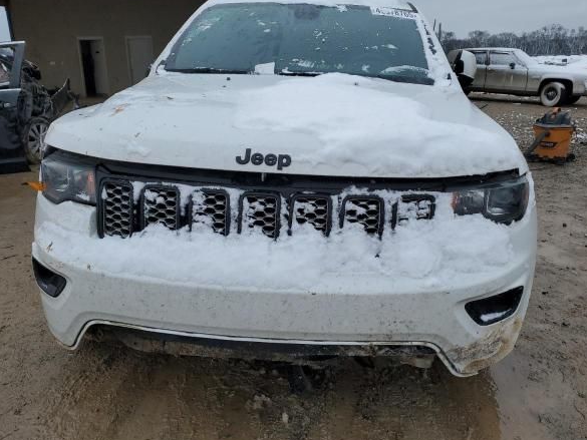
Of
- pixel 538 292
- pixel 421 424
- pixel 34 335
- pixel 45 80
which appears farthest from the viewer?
pixel 45 80

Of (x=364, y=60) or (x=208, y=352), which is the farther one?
(x=364, y=60)

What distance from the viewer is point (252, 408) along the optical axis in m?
2.15

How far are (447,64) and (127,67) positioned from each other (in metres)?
16.8

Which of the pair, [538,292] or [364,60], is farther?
[538,292]

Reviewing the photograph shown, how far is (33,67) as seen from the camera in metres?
7.14

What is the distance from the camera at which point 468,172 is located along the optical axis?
164 centimetres

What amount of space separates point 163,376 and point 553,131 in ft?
20.8

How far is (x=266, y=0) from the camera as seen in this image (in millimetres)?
3305

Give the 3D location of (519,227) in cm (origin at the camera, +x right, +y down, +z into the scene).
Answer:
(77, 2, 176)

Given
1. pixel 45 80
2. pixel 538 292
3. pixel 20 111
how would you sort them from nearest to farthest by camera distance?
pixel 538 292 → pixel 20 111 → pixel 45 80

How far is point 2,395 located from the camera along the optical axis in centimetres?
224

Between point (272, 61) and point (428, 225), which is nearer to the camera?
point (428, 225)

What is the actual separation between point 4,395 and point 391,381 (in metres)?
1.72

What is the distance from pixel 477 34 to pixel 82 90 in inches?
1343

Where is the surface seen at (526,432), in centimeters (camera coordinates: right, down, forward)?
(94, 86, 209)

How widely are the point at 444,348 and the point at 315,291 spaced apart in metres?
0.48

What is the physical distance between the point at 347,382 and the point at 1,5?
28812 millimetres

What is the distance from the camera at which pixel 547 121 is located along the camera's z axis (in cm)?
691

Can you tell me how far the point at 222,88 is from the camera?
236cm

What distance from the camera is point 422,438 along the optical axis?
2019mm

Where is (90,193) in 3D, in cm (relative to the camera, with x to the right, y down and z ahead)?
(-70, -9, 176)

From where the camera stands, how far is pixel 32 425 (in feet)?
6.77
